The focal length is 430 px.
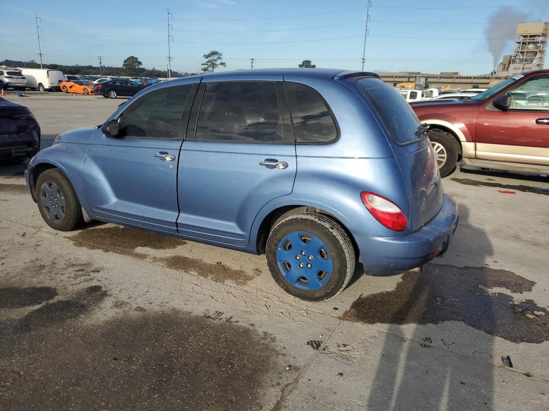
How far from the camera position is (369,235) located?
3.05 meters

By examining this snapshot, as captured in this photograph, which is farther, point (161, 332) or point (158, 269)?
point (158, 269)

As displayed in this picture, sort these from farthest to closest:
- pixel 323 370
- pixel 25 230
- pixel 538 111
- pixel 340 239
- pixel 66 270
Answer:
pixel 538 111 → pixel 25 230 → pixel 66 270 → pixel 340 239 → pixel 323 370

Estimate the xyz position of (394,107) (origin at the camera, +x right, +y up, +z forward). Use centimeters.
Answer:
(100, 81, 356)

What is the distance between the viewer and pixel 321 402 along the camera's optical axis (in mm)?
2363

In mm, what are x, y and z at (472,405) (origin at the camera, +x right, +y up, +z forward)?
(1081, -1093, 2338)

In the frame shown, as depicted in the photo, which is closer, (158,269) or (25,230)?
(158,269)

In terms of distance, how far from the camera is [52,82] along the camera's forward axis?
39594 mm

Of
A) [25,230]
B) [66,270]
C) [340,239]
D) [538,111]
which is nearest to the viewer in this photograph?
[340,239]

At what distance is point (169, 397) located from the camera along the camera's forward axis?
2387mm

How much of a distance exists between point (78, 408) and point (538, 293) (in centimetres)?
359

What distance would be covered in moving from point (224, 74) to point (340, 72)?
1.03 metres

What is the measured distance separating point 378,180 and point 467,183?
5330 mm

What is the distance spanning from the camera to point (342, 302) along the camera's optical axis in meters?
3.46

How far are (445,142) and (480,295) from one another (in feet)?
14.9

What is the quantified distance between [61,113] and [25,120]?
1232 cm

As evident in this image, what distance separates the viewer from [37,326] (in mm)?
3020

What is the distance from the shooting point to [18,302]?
10.9 feet

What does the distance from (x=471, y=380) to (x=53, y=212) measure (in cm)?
436

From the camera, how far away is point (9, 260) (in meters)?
4.11

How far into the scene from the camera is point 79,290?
11.6 feet

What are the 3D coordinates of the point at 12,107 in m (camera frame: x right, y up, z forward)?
(-4.48, 1.68, 7.34)

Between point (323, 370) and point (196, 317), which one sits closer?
point (323, 370)
